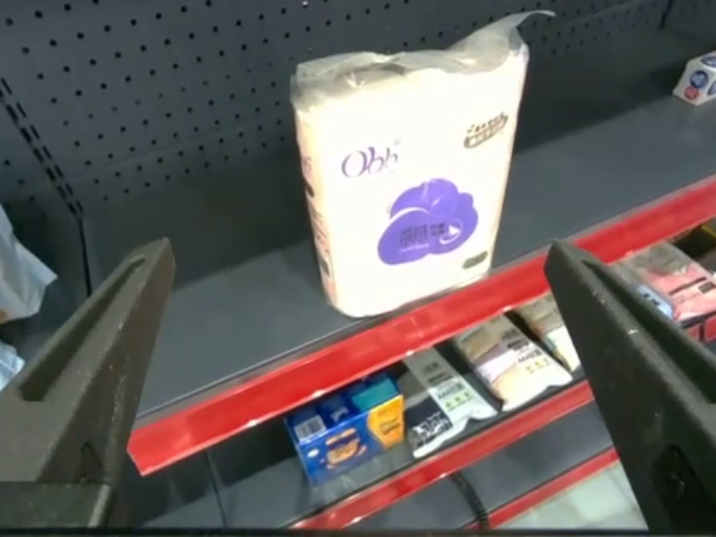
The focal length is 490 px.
is the similar white pack @ (409, 164) further away than 20 centimetres from cam
(yes/no) Yes
Estimate the camera's range to the point at (290, 485). I need it in cm. Number only. 73.2
please estimate depth for the point at (369, 230)
I need it in cm. Number only. 36.4
What distance separates the point at (136, 388) from the camera, in cm? Number only. 9.8
